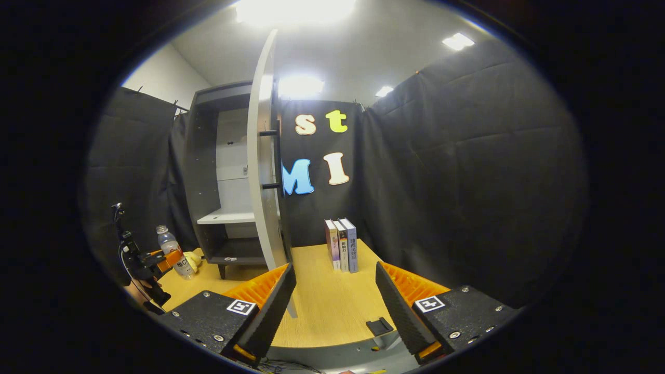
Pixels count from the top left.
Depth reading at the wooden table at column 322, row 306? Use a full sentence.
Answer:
The distance from the camera to the wooden table at column 322, row 306 is 17.1 inches.
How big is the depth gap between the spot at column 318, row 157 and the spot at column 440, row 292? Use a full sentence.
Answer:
Measured from the camera, the spot at column 318, row 157 sits behind the spot at column 440, row 292 by 48.9 inches.
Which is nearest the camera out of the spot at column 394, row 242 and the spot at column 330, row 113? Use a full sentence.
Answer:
The spot at column 394, row 242 and the spot at column 330, row 113 differ in depth, and the closer of them is the spot at column 394, row 242.
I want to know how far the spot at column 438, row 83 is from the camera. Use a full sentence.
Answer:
The camera depth at the spot at column 438, row 83 is 22.7 inches.
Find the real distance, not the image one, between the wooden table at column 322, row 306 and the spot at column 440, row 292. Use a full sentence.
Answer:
The straight-line distance between the wooden table at column 322, row 306 and the spot at column 440, row 292 is 20.9 inches.
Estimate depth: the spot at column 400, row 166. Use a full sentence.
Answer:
The spot at column 400, row 166 lies at roughly 40.1 inches from the camera.
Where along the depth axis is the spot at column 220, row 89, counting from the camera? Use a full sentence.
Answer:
The distance between the camera and the spot at column 220, row 89 comes out to 17.5 inches.
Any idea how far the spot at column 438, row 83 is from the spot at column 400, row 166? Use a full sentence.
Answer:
Measured in 3D, the distance from the spot at column 438, row 83 to the spot at column 400, row 166 is 26.1 inches.
